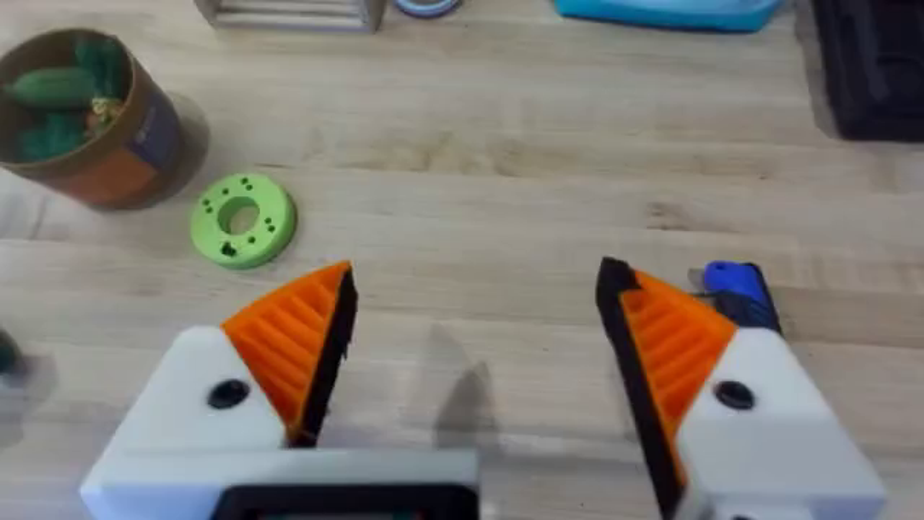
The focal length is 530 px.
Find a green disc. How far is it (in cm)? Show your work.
Pixel: (238, 247)
Opposite edges: (191, 221), (295, 221)
Size in pixels = 295 − 191 = 104 px
True size ≈ 9.2 cm
Distance from the camera = focal length × true size ÷ size in pixels = 530 × 9.2 ÷ 104 = 46.9 cm
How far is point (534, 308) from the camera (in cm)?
44.4
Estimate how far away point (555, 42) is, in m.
0.542
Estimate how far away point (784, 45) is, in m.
0.525
